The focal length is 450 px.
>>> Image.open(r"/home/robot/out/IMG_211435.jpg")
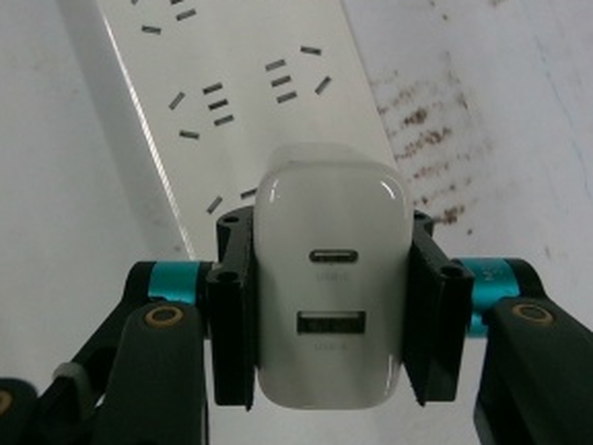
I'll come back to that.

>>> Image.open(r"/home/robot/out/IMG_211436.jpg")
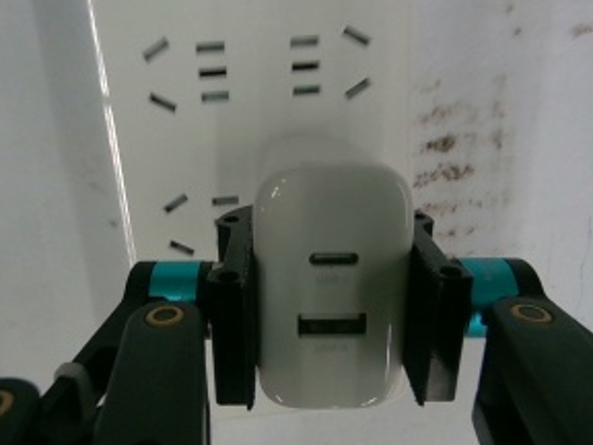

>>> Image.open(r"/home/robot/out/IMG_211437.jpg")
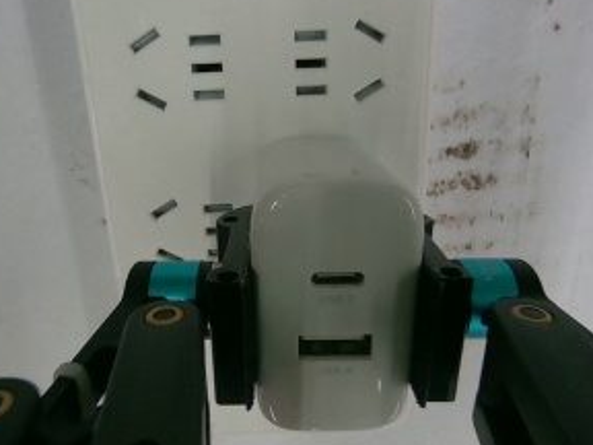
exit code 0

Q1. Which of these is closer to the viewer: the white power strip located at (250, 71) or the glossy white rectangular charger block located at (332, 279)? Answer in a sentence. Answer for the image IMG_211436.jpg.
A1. Of the white power strip located at (250, 71) and the glossy white rectangular charger block located at (332, 279), the lower depth value goes to the glossy white rectangular charger block.

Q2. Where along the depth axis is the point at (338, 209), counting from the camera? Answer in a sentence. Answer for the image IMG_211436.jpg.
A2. The camera is separated from the point at (338, 209) by 8.5 cm.

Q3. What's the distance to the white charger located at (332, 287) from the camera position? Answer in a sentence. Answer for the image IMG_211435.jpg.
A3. From the lens, the white charger located at (332, 287) is about 9.0 cm away.

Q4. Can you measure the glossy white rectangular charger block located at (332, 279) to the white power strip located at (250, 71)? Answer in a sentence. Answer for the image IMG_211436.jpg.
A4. Between the glossy white rectangular charger block located at (332, 279) and the white power strip located at (250, 71), the distance is 6.4 cm.

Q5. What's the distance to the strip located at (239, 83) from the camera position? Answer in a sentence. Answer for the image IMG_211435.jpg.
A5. The strip located at (239, 83) sits 16.7 cm from the camera.

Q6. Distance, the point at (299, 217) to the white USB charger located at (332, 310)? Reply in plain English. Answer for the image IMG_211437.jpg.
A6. Straight-line distance, the point at (299, 217) to the white USB charger located at (332, 310): 1.9 cm.

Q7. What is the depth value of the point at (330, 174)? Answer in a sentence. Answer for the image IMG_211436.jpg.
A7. The estimated depth of the point at (330, 174) from the camera is 8.3 cm.

